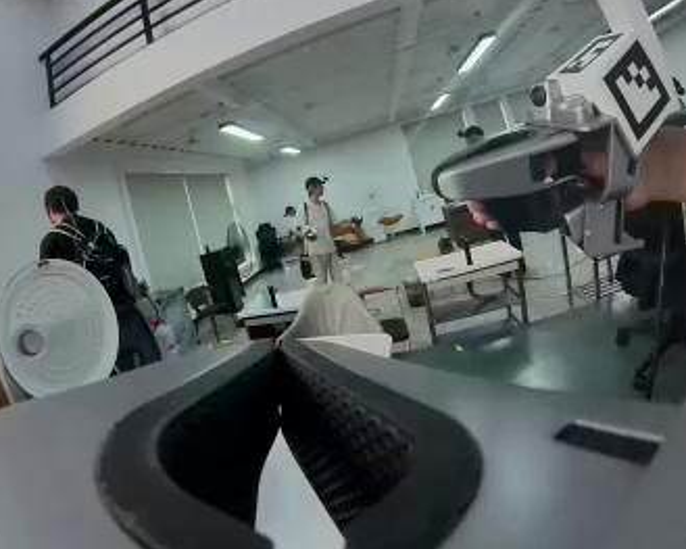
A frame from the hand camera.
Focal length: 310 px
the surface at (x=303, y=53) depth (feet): 8.6
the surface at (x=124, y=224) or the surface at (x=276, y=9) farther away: surface at (x=124, y=224)
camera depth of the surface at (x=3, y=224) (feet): 6.1
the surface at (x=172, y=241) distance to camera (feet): 14.6
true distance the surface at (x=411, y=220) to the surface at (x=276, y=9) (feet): 14.6
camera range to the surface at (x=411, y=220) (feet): 18.8
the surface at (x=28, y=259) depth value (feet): 6.9
